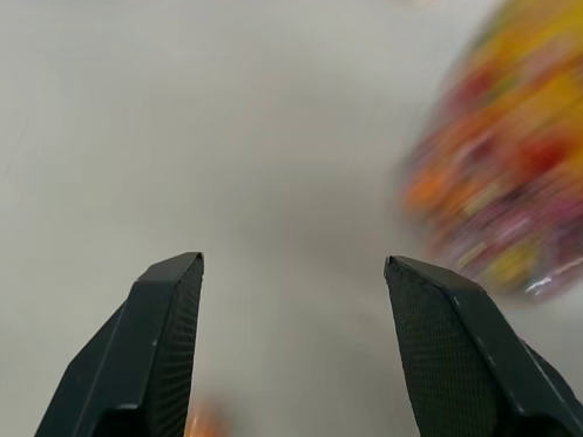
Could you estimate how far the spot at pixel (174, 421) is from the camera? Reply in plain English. The spot at pixel (174, 421) lies at roughly 2.7 in from the camera.
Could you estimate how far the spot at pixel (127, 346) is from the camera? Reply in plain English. The spot at pixel (127, 346) lies at roughly 2.5 in from the camera.
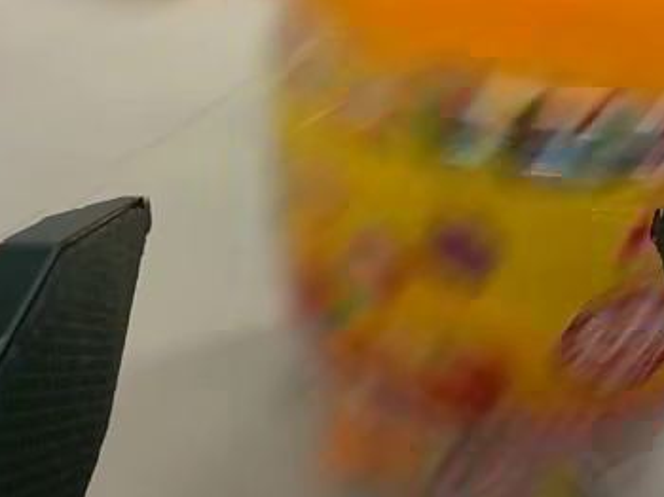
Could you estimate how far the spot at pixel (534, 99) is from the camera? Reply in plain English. The spot at pixel (534, 99) lies at roughly 4.2 in from the camera.
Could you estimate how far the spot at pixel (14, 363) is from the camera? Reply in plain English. The spot at pixel (14, 363) lies at roughly 2.5 in from the camera.
